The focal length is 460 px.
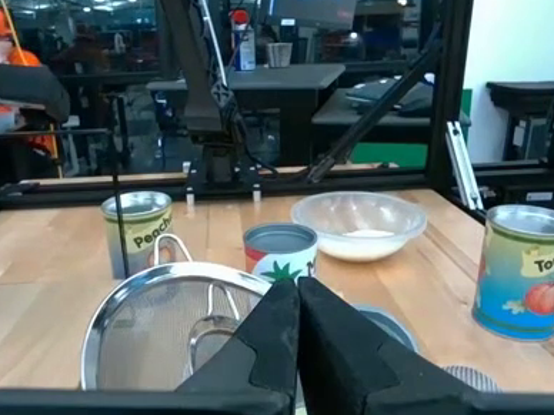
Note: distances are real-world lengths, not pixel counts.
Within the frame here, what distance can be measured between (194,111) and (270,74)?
0.716 meters

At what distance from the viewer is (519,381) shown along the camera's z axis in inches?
13.91

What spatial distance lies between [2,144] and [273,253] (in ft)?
7.152

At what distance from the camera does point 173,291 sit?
30.9 cm

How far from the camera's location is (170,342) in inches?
11.25

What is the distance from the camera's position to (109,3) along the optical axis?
316.0cm

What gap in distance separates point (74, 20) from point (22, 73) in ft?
10.913

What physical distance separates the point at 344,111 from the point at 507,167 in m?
0.446

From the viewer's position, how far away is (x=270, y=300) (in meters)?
0.091

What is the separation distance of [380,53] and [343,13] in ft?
7.757

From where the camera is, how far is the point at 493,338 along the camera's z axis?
404 millimetres

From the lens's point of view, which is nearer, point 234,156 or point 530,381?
point 530,381

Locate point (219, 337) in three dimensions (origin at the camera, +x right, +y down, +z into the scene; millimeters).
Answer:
(-34, 76, 266)

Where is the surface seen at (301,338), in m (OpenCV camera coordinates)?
(0.005, 0.025, 0.087)

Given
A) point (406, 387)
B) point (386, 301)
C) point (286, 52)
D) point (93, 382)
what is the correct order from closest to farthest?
point (406, 387) < point (93, 382) < point (386, 301) < point (286, 52)

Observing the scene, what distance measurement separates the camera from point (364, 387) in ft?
0.199

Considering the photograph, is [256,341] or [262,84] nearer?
[256,341]

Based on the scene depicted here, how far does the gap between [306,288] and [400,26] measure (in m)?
3.722

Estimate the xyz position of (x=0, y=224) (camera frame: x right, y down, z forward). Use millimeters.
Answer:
(-411, 25, 659)

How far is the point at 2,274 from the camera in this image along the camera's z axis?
0.512m

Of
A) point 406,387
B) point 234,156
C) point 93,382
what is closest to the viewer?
point 406,387

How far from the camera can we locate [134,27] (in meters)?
3.206
